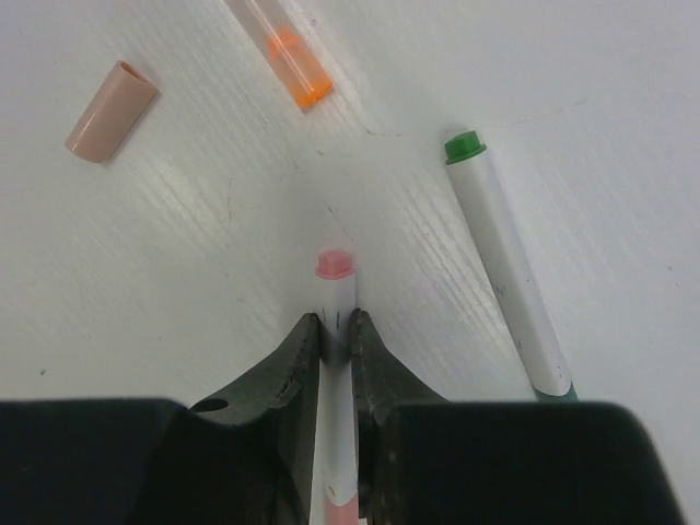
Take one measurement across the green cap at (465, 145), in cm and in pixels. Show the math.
Real size ≈ 1.0 cm
Opposite edges: (446, 153), (479, 140)
Size in the image = √((479 − 446)² + (153 − 140)²) = 35 px
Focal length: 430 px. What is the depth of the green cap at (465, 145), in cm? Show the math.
Distance from the camera = focal length × real size ÷ size in the image = 430 × 1.0 ÷ 35 = 12.3 cm
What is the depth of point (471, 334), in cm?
15.0
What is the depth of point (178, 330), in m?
0.154
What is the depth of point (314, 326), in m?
0.127
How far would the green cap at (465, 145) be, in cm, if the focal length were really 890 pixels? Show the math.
Distance from the camera = focal length × real size ÷ size in the image = 890 × 1.0 ÷ 35 = 25.4 cm
